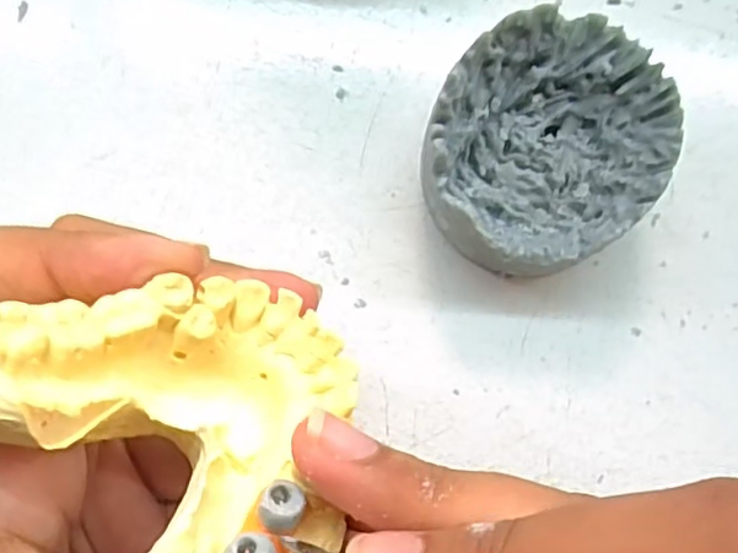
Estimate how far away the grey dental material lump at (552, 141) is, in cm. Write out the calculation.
Endpoints: (552, 4), (552, 274)
Real size ~ 6.0 cm
Apparent size = 274 - 4 = 270 px
Focal length ~ 720 px
Distance = focal length * real size / apparent size = 720 * 6.0 / 270 = 16.0 cm
